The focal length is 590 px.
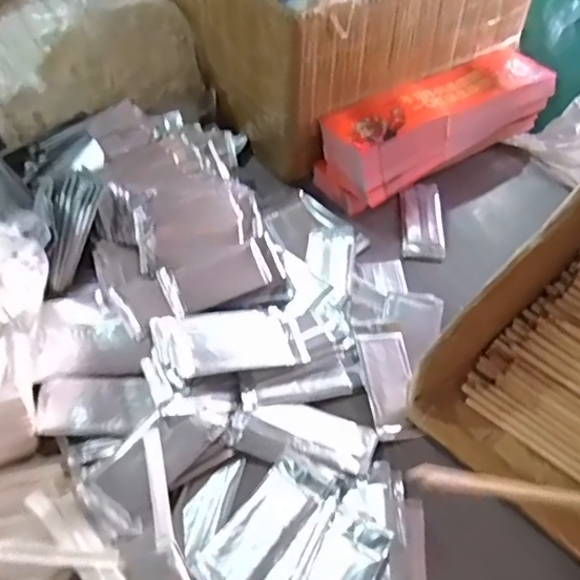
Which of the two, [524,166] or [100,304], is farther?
[524,166]

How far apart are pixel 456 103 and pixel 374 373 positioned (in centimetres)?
37.5

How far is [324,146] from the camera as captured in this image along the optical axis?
70.8 centimetres

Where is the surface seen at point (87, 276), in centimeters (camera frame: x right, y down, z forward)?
(-19.6, -1.3, 59.4)

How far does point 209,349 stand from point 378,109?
0.352 m

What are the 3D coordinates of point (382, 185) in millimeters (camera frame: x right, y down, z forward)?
(109, -122, 686)

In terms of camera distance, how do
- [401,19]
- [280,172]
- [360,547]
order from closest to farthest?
[360,547] < [401,19] < [280,172]

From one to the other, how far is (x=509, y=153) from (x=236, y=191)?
0.413m

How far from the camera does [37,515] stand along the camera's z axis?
0.462 meters

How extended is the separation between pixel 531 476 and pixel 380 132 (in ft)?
1.299

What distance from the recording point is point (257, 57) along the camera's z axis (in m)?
0.653

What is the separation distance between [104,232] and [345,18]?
329 mm

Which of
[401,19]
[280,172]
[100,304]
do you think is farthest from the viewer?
[280,172]

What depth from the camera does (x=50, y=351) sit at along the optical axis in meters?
0.532

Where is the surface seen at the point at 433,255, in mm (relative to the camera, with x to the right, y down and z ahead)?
(165, -39, 670)

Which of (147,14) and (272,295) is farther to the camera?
(147,14)

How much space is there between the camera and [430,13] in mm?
691

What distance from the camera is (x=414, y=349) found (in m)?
0.573

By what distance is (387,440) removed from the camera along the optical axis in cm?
52.2

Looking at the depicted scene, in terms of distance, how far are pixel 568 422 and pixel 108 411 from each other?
0.401m

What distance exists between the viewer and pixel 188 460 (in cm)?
49.3

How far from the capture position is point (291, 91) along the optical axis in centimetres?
64.7

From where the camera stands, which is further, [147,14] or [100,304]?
[147,14]
